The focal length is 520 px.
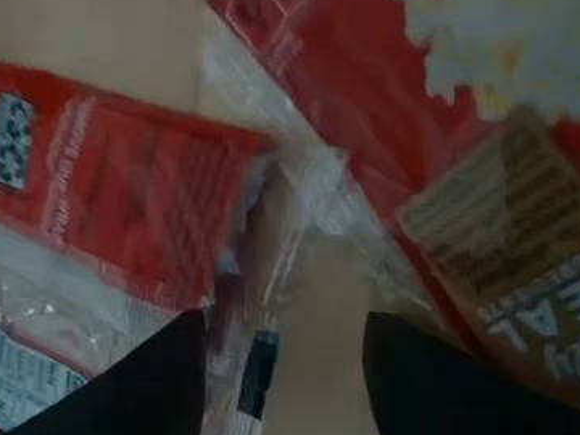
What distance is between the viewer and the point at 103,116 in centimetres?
12.8

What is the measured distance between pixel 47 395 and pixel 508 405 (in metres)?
0.123

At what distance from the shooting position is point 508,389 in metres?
0.071

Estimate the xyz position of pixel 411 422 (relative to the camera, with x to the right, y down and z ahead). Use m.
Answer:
(0.019, 0.032, 0.082)

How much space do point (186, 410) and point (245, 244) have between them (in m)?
0.053

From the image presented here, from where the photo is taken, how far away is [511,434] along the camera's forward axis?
6.1cm

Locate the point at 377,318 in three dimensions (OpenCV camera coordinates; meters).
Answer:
(0.016, 0.019, 0.099)

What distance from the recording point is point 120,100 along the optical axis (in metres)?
0.129

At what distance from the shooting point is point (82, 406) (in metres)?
0.061

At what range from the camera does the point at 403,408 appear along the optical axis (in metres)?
0.085

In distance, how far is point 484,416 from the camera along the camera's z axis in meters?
0.065

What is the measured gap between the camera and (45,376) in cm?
13.9

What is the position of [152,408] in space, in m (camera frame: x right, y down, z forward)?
(-0.017, 0.024, 0.063)

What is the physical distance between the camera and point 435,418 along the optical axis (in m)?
0.075
